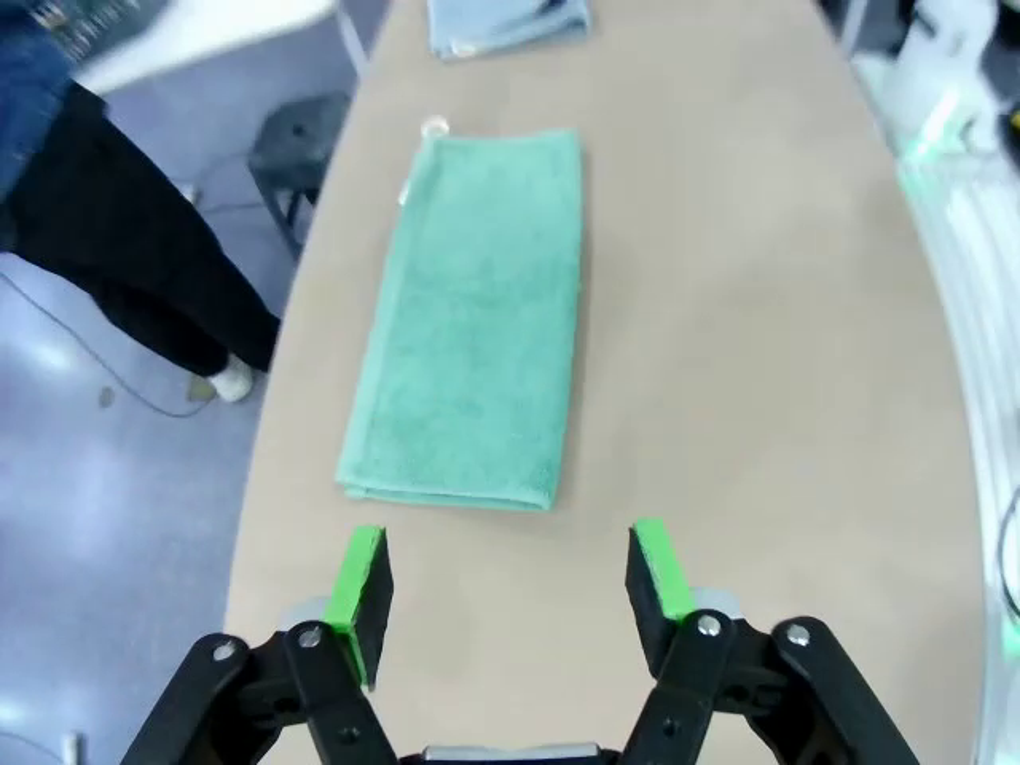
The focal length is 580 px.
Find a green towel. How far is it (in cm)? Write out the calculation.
Position in the image: (470, 319)
Opposite edges: (377, 306), (577, 327)
Span in the image = √((577 - 377)² + (327 - 306)²) = 201 px
Physical span ≈ 17.2 cm
Depth = focal length × physical span / span in the image = 580 × 17.2 / 201 = 49.6 cm
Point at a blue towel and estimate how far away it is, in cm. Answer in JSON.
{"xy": [507, 24], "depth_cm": 59.6}
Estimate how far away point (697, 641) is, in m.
0.095
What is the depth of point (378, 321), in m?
0.482
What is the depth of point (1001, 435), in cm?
48.7
